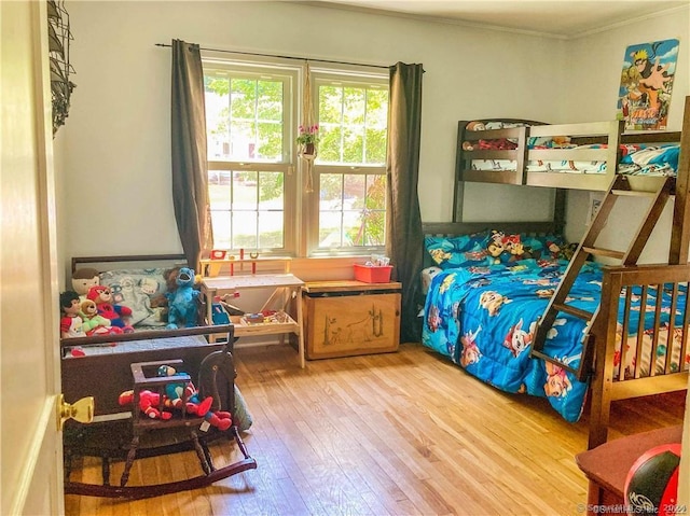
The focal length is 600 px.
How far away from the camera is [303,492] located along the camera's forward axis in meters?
2.41

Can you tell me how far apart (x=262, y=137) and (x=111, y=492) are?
251cm

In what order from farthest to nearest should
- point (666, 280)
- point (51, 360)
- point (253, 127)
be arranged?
point (253, 127) → point (666, 280) → point (51, 360)

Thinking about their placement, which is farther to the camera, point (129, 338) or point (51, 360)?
point (129, 338)

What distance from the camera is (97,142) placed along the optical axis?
12.1 feet

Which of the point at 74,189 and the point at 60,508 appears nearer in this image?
the point at 60,508

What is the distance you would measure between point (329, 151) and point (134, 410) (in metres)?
2.46

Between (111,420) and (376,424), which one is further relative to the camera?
(376,424)

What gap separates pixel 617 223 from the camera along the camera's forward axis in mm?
4516

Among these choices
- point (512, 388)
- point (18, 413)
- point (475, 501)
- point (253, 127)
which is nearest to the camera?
point (18, 413)

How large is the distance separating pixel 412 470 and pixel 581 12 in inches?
132

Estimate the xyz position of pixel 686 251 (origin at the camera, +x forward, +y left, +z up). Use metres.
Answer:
(2.88, -1.63, 0.03)

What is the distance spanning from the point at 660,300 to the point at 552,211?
7.71ft

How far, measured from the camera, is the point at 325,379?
3.68 metres

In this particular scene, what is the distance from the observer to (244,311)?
411 centimetres

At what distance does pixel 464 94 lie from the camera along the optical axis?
15.1ft

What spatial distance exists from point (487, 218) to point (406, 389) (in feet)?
6.16

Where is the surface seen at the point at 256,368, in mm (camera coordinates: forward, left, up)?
(3826, 564, -705)

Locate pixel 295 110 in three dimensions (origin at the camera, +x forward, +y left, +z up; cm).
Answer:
(413, 34, 101)

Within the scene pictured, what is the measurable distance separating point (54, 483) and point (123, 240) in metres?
2.88

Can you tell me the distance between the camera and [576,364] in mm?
2904

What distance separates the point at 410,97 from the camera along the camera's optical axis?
4.26m

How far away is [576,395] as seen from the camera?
291cm
